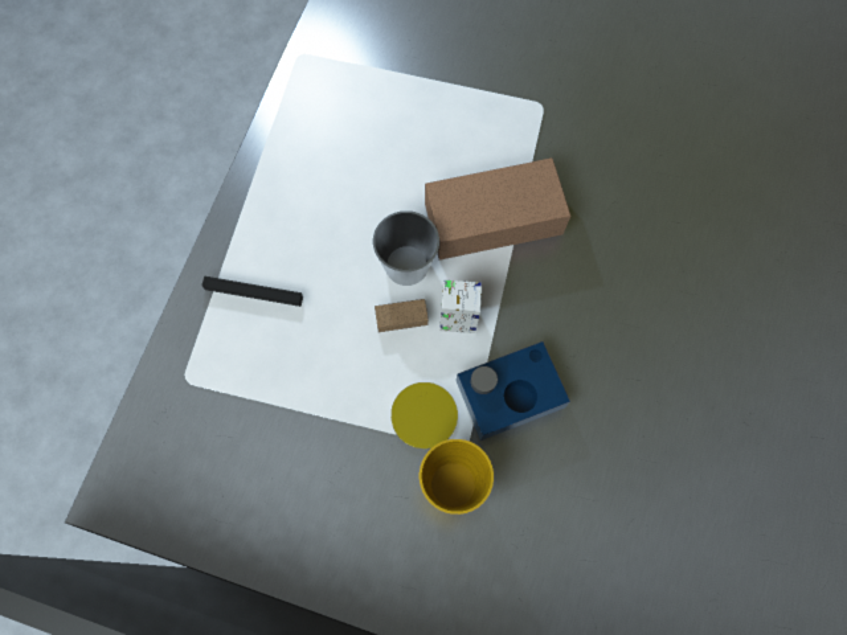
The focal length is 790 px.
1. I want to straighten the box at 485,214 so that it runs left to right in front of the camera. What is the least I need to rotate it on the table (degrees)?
13 degrees
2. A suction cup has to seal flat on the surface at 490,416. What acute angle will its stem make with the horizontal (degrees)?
90 degrees
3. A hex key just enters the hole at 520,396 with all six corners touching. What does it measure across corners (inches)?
1.7 inches
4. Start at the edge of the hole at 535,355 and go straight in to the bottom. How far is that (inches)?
0.3 inches
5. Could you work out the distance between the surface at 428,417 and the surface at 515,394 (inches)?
4.7 inches
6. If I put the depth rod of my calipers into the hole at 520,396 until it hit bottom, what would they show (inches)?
1.3 inches
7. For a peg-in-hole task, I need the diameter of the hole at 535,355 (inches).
0.7 inches
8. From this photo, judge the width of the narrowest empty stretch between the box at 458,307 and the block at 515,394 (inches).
2.0 inches
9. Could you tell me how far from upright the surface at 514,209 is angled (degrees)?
90 degrees
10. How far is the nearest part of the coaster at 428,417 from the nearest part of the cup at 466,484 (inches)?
0.8 inches
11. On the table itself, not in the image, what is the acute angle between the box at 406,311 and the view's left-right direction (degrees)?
9 degrees
